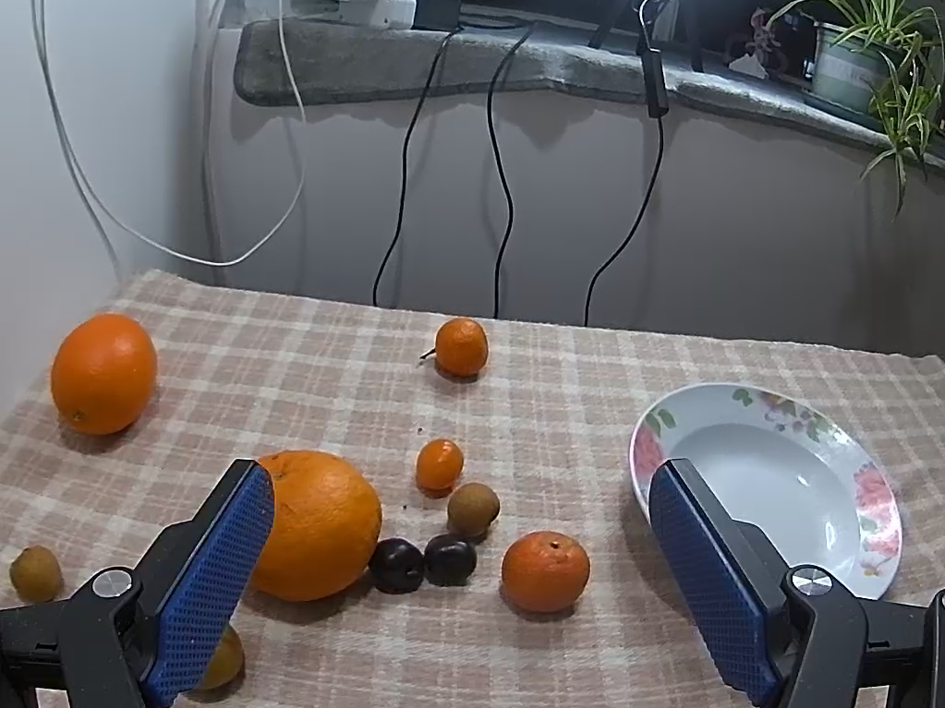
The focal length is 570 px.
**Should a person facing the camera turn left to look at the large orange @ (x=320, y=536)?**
No.

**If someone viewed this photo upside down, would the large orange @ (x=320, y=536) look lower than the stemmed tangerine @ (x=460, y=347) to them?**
No.

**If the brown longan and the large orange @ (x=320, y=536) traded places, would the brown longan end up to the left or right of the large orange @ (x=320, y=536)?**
Left.

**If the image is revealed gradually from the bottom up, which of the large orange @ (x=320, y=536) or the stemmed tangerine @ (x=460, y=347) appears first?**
The large orange.

